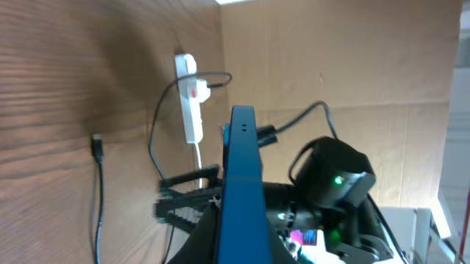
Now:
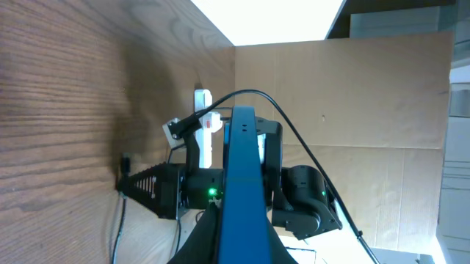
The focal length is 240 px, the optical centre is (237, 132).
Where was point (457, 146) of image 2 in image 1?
[458, 97]
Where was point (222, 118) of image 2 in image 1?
[209, 85]
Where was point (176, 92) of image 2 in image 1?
[151, 58]
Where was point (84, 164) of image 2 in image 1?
[34, 153]
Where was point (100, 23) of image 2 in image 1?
out of view
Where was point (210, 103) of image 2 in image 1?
[194, 70]
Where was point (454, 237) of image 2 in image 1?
[451, 186]
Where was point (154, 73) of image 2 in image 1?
[119, 37]
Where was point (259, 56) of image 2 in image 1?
[248, 13]
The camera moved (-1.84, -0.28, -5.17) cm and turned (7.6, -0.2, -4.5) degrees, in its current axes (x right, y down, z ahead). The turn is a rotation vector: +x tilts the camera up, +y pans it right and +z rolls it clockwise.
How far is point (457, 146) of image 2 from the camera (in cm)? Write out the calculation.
Same point in image 1: (458, 97)
Lens distortion: small
With the camera's turn undone = (458, 97) rotated by (-7.6, 0.2, 4.5) degrees = (459, 146)
Disparity in x = 459 - 457 = 2 px, too small to triangulate
Depth ≈ 267.0 cm
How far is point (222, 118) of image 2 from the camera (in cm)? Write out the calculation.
Same point in image 1: (209, 85)
Lens distortion: small
With the camera's turn undone = (209, 85) rotated by (-7.6, 0.2, 4.5) degrees = (213, 115)
Disparity in x = 213 - 222 = -9 px, too small to triangulate
Depth ≈ 61.1 cm
